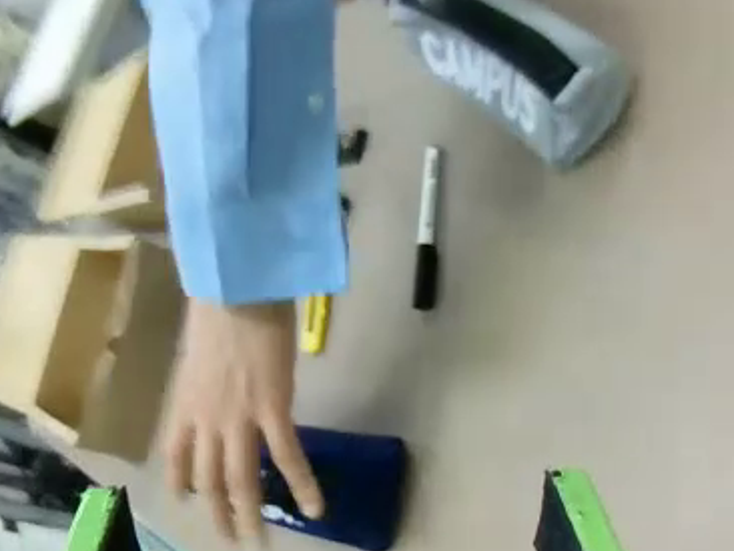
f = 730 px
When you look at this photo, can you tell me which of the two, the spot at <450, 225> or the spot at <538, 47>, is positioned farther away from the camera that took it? spot at <450, 225>
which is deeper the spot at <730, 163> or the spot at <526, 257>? spot at <526, 257>
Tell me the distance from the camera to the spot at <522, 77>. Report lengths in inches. 19.0
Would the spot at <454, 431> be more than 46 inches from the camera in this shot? no
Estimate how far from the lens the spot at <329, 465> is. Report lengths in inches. 20.6
